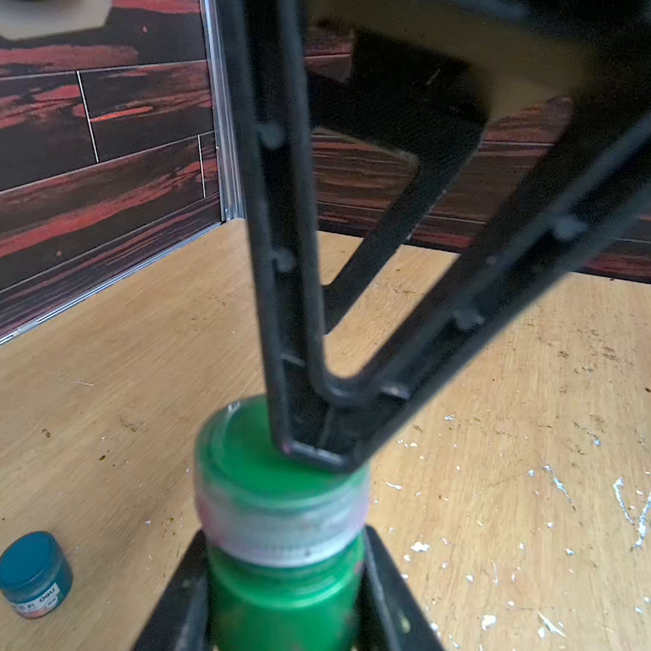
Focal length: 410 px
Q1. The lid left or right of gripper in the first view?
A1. left

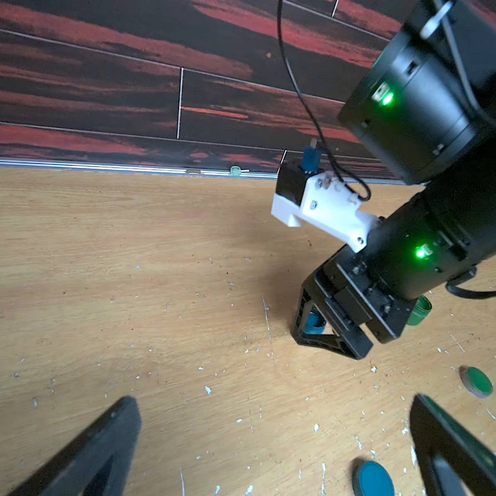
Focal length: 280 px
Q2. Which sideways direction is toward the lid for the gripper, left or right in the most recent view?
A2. right

